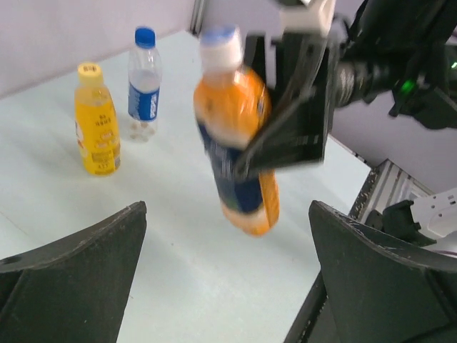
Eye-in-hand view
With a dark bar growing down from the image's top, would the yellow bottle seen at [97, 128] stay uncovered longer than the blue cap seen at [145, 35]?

Yes.

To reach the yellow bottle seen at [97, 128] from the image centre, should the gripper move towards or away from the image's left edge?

Towards.

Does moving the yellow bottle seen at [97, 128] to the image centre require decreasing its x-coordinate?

No.

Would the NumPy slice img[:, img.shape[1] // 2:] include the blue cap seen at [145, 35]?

No.

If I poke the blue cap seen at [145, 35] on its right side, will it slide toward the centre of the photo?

No.

